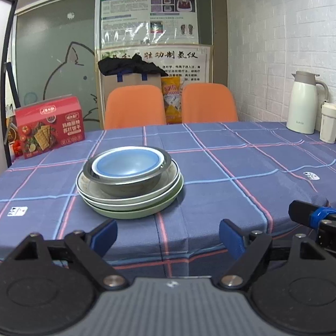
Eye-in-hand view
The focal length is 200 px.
Prompt: Work out how far the white thermos at (303, 101) is from the camera's viewpoint.
Response: 633 mm

Prompt: I'm trying to figure out if the red cracker box at (50, 126) or the surface at (238, 212) is closer to the camera. Which?
Response: the surface at (238, 212)

Prompt: If I drew a straight line from the checked blue tablecloth at (235, 166) to the red cracker box at (50, 126), how long would it be?
Response: 551 mm

Prompt: If you stretched a string from the surface at (184, 44) straight to the white thermos at (303, 101), how long would it be?
Response: 1140 mm

Prompt: What's the z-distance of the cream cup at (330, 123) from the camera?
Response: 547 mm

Prompt: The checked blue tablecloth at (235, 166) closer than the surface at (215, 116)?
Response: yes

Prompt: Need depth of the surface at (304, 168) from the camera.
Response: 403 mm

